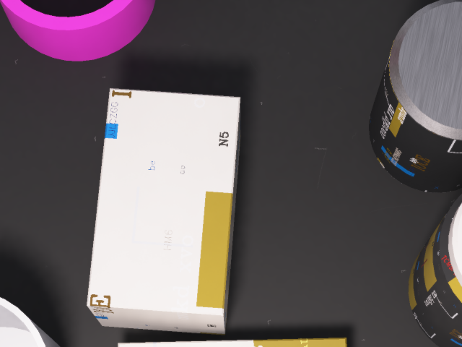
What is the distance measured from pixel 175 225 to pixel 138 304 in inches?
1.71

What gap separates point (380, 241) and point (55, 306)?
18.3cm

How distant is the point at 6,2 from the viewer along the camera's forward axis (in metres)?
0.679

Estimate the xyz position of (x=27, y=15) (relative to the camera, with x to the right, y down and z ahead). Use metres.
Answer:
(-0.111, -0.086, 0.676)

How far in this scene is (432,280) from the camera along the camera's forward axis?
597 millimetres

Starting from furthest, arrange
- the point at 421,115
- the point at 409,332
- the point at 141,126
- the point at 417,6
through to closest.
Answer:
the point at 417,6, the point at 409,332, the point at 141,126, the point at 421,115

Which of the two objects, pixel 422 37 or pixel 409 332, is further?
pixel 409 332

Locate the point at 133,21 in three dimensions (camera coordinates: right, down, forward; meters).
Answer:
(-0.055, -0.086, 0.703)

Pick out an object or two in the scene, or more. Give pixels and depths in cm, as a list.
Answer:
- box [166, 212]: 62.2 cm

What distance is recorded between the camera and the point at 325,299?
68.3 cm

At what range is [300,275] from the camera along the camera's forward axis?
2.251 ft

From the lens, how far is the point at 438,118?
0.594m

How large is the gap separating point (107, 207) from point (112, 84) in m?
0.116

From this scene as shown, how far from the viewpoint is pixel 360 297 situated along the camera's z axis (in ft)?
2.240

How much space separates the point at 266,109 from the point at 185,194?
0.108m

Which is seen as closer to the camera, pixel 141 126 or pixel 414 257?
pixel 141 126

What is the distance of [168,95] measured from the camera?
63.8cm

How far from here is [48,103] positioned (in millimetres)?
714
